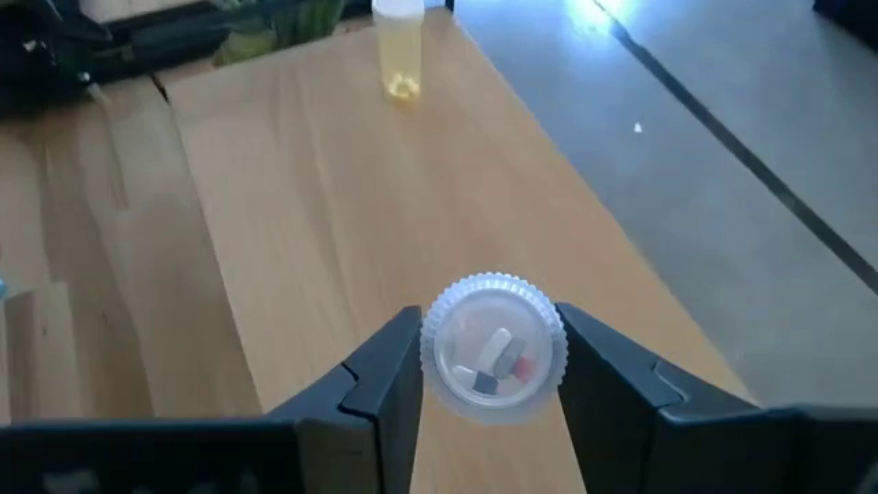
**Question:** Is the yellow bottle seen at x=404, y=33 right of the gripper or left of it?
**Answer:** left

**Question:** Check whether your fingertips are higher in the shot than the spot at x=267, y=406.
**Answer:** yes

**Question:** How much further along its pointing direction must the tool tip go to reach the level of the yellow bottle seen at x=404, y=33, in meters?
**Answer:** 0.177 m

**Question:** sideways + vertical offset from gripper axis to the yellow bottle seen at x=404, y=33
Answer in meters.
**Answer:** left 0.036 m / up 0.081 m

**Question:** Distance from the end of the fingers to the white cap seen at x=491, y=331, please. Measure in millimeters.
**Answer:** 17 mm

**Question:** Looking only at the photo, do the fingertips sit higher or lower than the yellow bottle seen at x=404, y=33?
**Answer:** lower

